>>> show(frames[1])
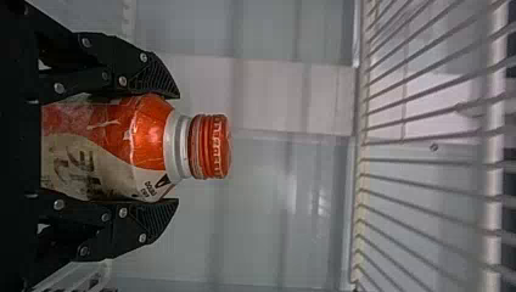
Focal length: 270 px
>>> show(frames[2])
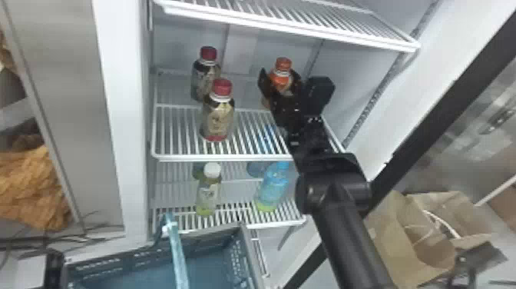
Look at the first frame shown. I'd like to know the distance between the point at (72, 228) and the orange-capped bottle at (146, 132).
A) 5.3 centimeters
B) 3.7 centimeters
A
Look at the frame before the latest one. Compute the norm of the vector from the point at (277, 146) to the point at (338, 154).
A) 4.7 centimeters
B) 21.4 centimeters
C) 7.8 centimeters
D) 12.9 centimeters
C
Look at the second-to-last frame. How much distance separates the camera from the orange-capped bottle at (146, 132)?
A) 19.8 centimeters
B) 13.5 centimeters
B
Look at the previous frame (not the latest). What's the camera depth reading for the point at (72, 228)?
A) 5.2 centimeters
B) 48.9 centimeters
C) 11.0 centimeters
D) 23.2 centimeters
C
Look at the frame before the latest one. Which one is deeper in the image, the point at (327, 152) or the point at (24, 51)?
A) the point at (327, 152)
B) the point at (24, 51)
A
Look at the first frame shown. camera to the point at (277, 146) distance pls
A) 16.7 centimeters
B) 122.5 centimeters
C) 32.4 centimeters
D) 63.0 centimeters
C
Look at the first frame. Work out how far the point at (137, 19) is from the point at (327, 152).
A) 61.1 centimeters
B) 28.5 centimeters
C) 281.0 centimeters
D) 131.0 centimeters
B
